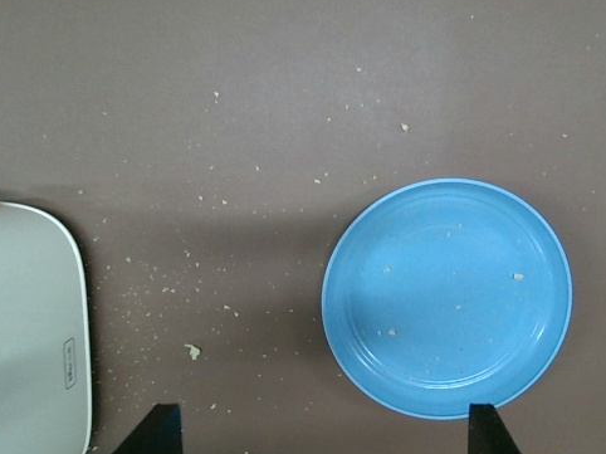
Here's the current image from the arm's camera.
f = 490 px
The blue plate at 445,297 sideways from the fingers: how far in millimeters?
83mm right.
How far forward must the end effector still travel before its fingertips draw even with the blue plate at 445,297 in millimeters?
~239mm.
